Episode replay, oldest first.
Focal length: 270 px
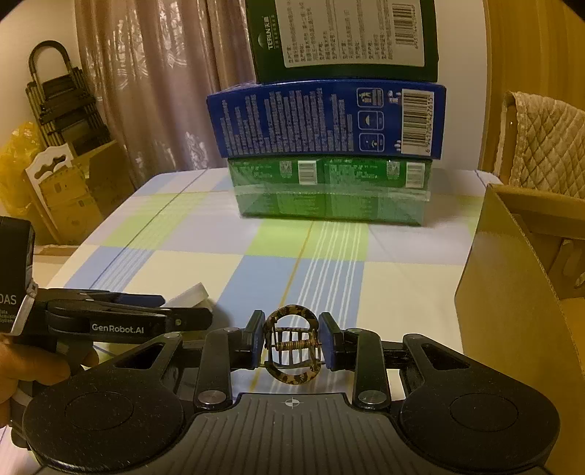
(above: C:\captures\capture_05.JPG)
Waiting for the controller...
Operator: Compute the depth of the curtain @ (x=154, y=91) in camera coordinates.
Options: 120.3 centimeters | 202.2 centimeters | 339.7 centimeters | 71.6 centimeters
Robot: 120.3 centimeters
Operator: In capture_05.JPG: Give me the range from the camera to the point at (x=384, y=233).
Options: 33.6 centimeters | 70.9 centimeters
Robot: 33.6 centimeters
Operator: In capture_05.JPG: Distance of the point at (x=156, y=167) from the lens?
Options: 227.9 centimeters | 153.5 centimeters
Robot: 153.5 centimeters
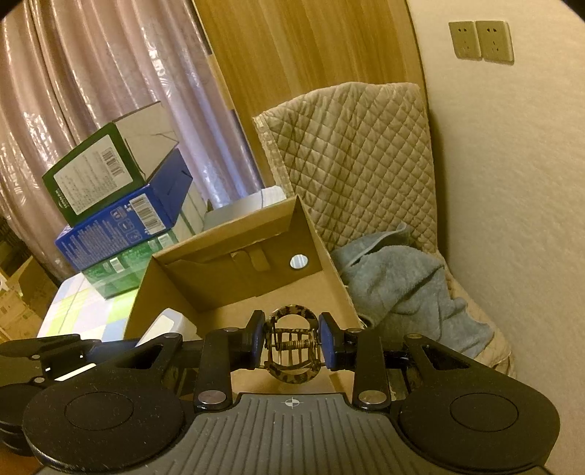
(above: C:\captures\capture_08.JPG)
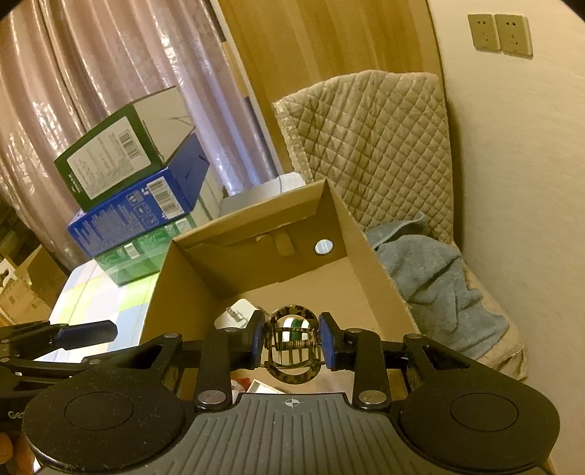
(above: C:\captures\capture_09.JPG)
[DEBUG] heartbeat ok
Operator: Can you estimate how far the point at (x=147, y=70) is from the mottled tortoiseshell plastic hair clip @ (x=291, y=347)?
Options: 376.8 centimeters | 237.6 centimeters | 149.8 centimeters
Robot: 149.8 centimeters
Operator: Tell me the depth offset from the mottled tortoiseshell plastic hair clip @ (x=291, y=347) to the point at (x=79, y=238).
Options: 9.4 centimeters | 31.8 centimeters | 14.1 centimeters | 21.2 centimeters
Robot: 31.8 centimeters
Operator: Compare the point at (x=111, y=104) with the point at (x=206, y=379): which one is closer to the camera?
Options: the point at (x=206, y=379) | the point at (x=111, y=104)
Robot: the point at (x=206, y=379)
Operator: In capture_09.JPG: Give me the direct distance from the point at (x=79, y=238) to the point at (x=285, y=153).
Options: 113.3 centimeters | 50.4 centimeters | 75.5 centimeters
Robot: 50.4 centimeters
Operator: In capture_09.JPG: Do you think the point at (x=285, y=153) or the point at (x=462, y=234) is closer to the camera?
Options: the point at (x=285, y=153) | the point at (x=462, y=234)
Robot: the point at (x=285, y=153)
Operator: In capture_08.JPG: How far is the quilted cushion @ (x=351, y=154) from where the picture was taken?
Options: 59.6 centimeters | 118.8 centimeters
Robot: 59.6 centimeters
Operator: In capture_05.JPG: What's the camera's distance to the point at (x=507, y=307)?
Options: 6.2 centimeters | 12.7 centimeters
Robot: 12.7 centimeters
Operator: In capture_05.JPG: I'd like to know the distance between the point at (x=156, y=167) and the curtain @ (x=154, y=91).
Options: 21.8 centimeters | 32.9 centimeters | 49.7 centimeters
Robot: 49.7 centimeters
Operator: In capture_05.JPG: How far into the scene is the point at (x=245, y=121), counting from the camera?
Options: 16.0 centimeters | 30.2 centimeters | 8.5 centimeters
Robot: 30.2 centimeters
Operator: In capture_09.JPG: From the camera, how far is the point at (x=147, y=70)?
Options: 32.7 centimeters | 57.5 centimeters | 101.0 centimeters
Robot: 101.0 centimeters
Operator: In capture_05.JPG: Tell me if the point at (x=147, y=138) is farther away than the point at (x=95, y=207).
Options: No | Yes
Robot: Yes
